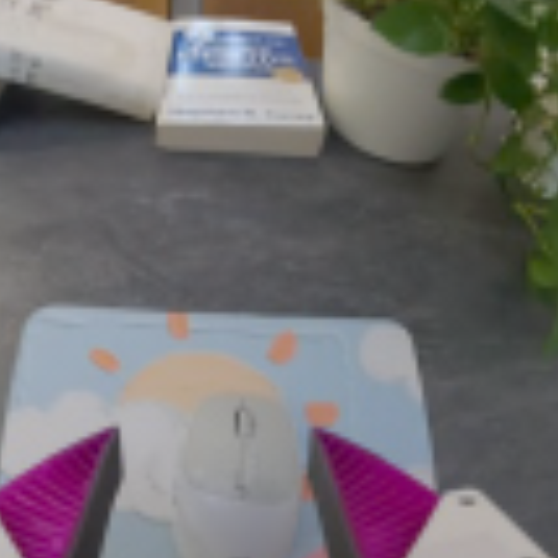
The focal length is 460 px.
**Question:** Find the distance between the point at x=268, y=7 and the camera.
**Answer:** 0.848 m

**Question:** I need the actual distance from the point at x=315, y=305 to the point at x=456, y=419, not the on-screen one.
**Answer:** 0.125 m

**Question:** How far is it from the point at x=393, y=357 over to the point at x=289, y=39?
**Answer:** 0.362 m

